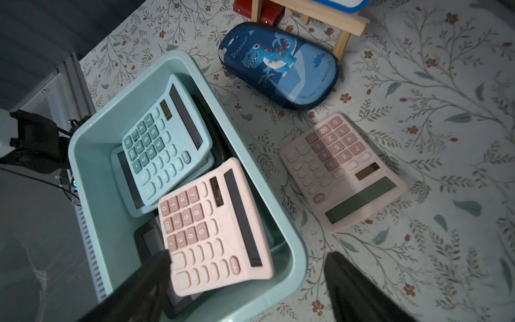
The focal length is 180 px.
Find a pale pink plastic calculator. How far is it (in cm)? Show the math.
Pixel: (347, 183)
Edge pixels: (304, 196), (372, 150)
Size in pixels = sqrt((372 - 304)**2 + (196 - 150)**2) = 82 px
Actual size ~ 12.0 cm
Distance from the camera = focal length * actual size / size in pixels = 180 * 12.0 / 82 = 26.3 cm
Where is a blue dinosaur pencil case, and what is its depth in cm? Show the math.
Pixel: (283, 65)
Edge pixels: (225, 36), (330, 91)
Size in pixels = sqrt((330 - 225)**2 + (91 - 36)**2) = 119 px
Actual size ~ 22.2 cm
Distance from the camera = focal length * actual size / size in pixels = 180 * 22.2 / 119 = 33.6 cm
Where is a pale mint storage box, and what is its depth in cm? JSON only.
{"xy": [238, 301], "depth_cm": 17.9}
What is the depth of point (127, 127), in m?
0.28
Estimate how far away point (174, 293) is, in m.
0.23
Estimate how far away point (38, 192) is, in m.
0.45
